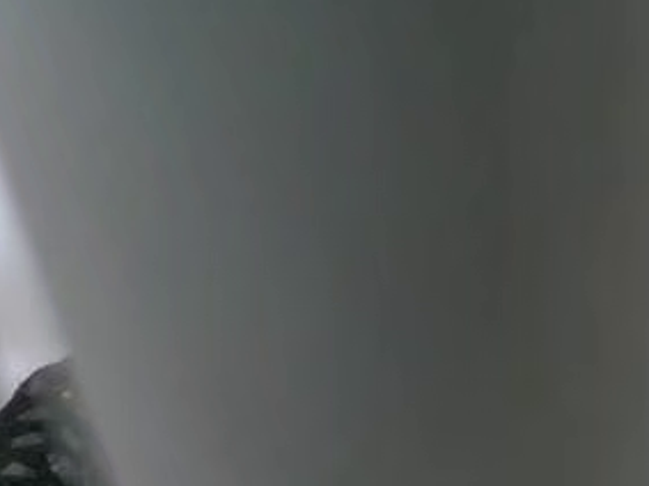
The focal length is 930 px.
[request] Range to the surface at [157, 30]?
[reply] around 4.0 cm
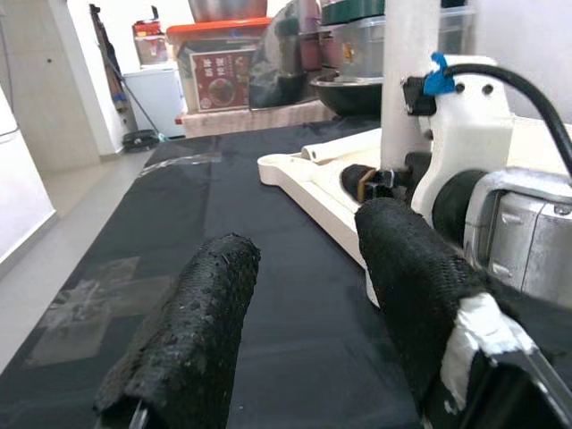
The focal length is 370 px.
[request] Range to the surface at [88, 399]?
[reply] around 23.6 cm
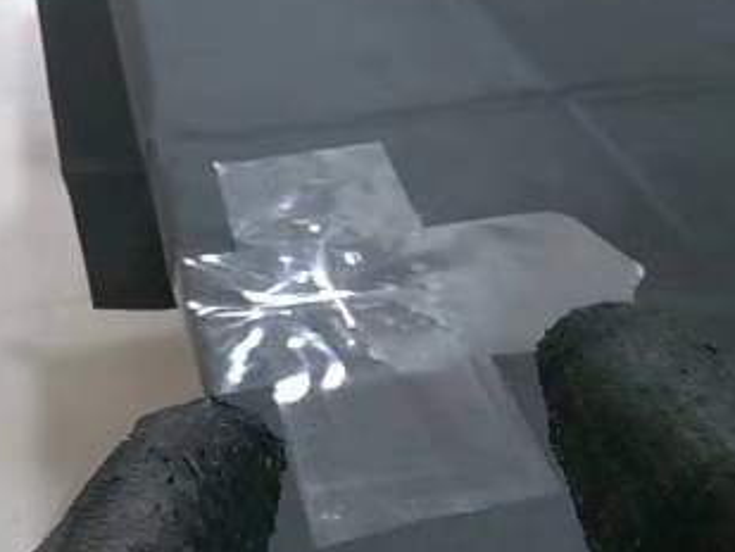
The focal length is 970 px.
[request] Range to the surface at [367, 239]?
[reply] around 27.2 cm
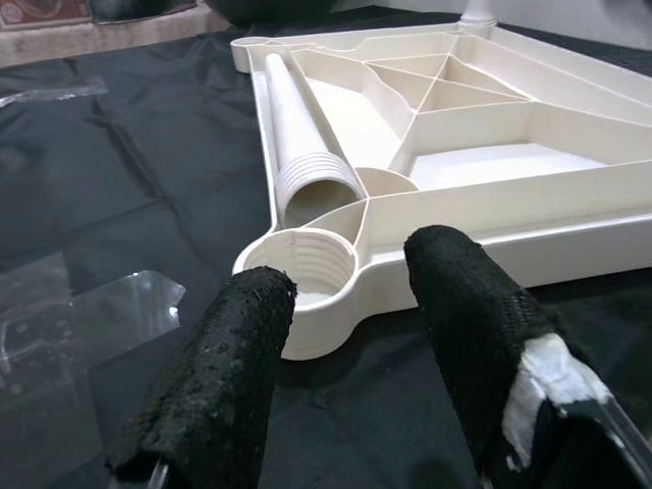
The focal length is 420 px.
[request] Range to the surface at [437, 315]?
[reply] around 8.4 cm
